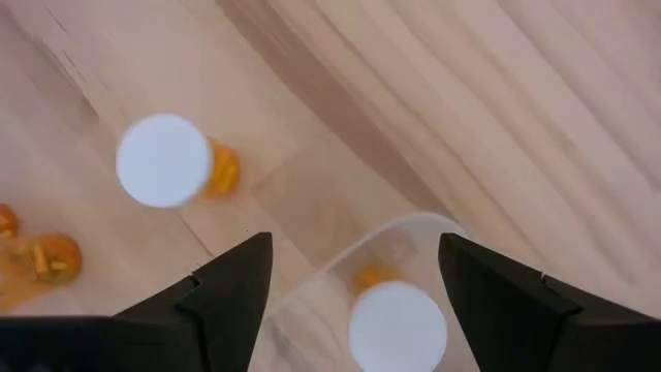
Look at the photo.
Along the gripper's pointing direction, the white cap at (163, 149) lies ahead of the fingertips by 57 mm.
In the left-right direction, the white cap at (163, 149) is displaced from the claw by 88 mm to the left.
